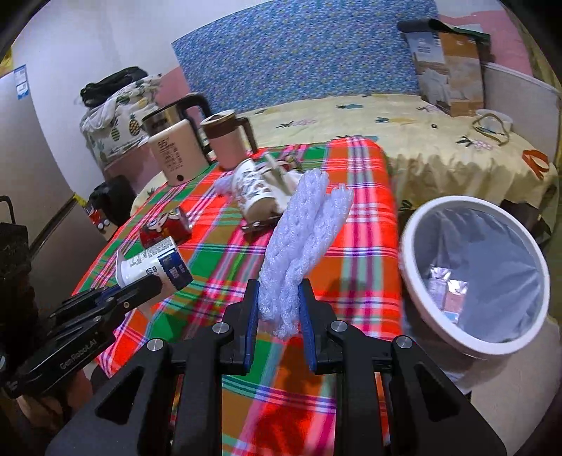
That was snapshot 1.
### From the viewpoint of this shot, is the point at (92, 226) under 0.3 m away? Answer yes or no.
no

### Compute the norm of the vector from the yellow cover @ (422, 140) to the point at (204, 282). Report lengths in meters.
approximately 0.730 m

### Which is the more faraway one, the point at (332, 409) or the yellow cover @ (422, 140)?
the yellow cover @ (422, 140)

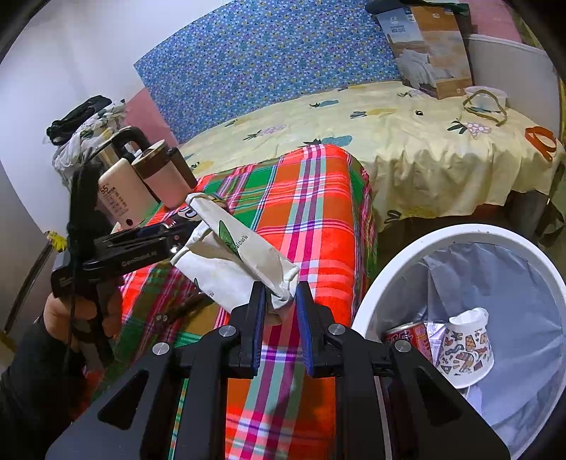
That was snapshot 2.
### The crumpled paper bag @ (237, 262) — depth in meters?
approximately 0.135 m

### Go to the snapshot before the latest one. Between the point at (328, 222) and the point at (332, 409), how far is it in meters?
approximately 0.143 m

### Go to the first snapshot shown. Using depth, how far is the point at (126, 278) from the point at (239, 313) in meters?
approximately 0.125 m

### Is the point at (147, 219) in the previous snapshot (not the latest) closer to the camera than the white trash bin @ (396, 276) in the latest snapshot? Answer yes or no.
no

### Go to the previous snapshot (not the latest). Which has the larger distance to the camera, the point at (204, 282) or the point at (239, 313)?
the point at (204, 282)

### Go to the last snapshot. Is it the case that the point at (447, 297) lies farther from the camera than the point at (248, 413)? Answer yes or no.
yes

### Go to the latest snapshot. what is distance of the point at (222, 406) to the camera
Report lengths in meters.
approximately 0.047 m

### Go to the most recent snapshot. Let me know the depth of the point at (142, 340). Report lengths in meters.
approximately 0.198 m

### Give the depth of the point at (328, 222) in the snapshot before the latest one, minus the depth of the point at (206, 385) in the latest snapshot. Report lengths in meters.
0.072 m

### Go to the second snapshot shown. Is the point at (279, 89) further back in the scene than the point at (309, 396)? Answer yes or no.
yes

